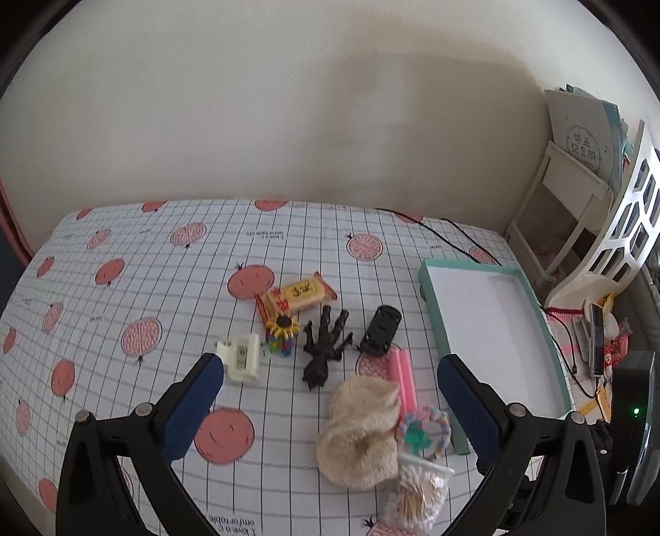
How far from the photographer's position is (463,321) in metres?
0.344

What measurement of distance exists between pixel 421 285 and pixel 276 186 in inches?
15.52

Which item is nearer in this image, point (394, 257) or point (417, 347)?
point (417, 347)

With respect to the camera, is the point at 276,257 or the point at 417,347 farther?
the point at 276,257

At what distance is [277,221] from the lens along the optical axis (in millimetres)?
458

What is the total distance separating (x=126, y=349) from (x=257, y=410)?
0.208m

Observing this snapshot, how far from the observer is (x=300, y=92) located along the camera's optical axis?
391mm

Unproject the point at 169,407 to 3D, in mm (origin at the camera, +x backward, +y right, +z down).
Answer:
(-63, -51, 40)

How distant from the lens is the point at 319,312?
0.340m

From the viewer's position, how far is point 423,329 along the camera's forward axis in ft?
1.106

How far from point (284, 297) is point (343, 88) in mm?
412

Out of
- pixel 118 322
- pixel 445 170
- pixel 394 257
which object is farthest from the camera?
pixel 445 170

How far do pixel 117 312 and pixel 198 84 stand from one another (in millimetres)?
470

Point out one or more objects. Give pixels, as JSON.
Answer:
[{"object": "white shelf", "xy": [577, 193]}]

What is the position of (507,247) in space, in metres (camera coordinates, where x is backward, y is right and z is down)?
(-0.502, 0.438, -0.089)

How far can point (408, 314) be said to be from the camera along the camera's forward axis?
1.153ft

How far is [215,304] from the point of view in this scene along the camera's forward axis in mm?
330

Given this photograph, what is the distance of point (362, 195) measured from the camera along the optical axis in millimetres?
575
